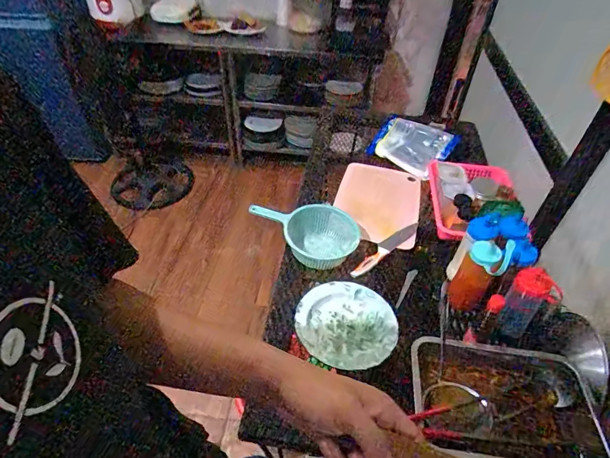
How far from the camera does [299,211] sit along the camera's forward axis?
3.202 feet

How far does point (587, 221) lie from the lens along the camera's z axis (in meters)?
0.807

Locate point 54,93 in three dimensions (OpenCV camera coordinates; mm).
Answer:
(-404, -218, 621)

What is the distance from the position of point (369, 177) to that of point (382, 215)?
0.564 ft

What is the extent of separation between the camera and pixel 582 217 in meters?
0.821

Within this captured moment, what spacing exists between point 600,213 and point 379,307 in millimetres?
483

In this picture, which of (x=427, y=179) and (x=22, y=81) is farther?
(x=427, y=179)

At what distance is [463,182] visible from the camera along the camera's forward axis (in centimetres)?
106.8

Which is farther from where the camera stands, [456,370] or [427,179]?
[427,179]

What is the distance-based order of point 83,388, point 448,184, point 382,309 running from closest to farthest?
point 83,388 → point 382,309 → point 448,184

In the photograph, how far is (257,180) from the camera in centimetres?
144.9

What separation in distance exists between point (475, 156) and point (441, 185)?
0.287 metres

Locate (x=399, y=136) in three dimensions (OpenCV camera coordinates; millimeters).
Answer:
(314, -307, 1277)

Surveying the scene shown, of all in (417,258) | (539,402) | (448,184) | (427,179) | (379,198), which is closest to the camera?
(539,402)

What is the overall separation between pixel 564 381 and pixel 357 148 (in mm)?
1006

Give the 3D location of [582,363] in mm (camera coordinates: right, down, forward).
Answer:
(541, 261, 750)

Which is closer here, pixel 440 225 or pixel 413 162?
pixel 440 225

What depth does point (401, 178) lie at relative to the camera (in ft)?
4.123

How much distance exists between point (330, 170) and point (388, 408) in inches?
39.91

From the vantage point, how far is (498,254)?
0.748m

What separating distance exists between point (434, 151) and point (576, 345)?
694 mm

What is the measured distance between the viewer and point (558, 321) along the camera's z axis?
0.787 m

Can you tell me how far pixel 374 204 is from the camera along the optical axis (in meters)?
1.378
